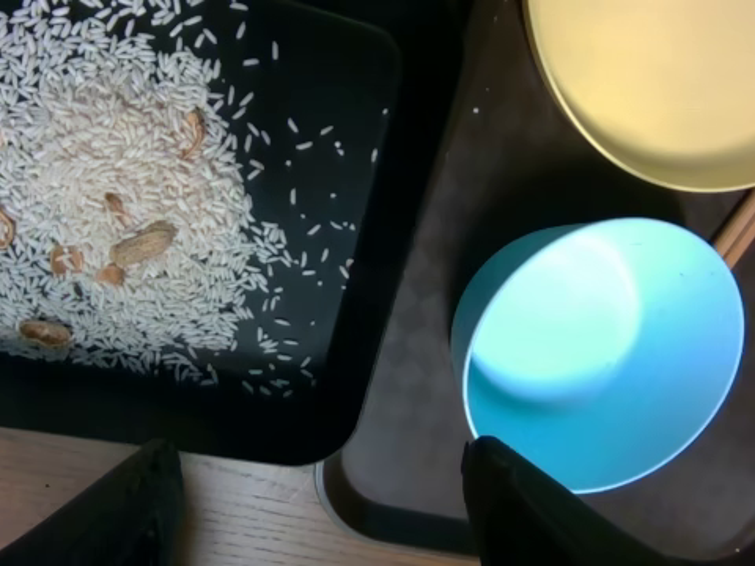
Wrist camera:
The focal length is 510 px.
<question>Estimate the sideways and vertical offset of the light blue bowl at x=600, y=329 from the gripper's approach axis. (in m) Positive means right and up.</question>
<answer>[0.138, -0.057]</answer>
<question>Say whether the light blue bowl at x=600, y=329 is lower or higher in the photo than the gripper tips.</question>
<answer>Higher.</answer>
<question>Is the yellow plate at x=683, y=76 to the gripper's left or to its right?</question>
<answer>right</answer>
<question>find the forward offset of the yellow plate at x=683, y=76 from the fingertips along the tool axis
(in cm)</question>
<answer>16.7</answer>
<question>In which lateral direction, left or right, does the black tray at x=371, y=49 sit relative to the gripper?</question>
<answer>right</answer>
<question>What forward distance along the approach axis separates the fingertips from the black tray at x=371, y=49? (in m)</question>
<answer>0.153</answer>
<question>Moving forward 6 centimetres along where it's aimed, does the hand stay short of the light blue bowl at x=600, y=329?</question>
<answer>Yes.</answer>
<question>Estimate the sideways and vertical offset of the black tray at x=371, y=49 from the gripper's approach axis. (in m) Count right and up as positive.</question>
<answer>[0.022, 0.067]</answer>
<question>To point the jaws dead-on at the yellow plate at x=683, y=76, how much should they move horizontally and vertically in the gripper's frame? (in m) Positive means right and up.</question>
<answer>[0.160, 0.057]</answer>
